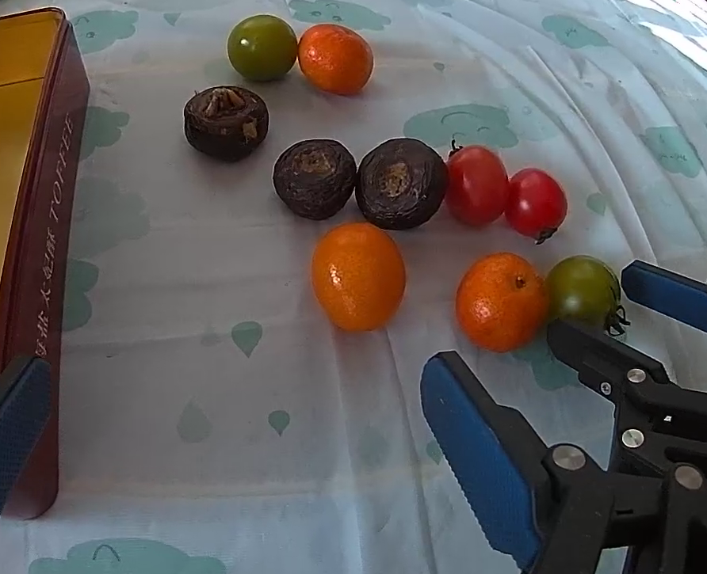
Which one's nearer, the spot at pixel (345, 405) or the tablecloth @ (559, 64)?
spot at pixel (345, 405)
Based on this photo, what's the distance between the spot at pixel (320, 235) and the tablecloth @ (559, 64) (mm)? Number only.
228
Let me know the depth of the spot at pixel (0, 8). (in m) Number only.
0.251
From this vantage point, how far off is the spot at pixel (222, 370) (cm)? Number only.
17.3
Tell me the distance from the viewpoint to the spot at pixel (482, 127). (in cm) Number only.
25.4
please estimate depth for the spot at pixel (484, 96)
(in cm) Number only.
26.7
